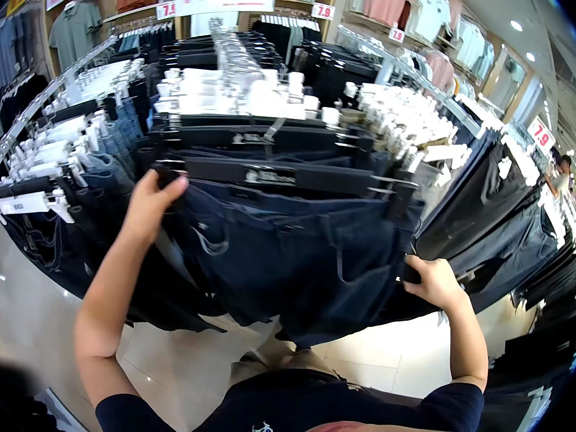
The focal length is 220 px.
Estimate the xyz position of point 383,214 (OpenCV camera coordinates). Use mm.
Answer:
(117, -1, 254)

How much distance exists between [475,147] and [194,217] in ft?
4.676

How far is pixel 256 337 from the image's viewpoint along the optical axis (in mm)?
1184

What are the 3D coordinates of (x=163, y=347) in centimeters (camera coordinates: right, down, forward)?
(-69.4, 77.0, 95.5)

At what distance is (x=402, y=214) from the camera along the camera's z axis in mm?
240

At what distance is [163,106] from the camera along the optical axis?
0.336 m

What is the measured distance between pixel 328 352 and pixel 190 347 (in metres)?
0.841

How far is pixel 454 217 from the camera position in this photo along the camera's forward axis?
117.6 centimetres

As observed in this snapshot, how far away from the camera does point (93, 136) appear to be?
283mm

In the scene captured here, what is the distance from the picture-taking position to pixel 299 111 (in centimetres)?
36.4

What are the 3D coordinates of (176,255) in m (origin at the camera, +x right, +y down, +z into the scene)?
(-0.324, 0.121, 0.585)

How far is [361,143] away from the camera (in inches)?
10.92

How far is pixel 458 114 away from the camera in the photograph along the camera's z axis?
328 mm

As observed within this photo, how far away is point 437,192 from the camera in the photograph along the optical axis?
0.533 metres

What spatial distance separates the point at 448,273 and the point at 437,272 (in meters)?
0.026

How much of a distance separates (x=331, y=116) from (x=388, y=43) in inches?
95.98
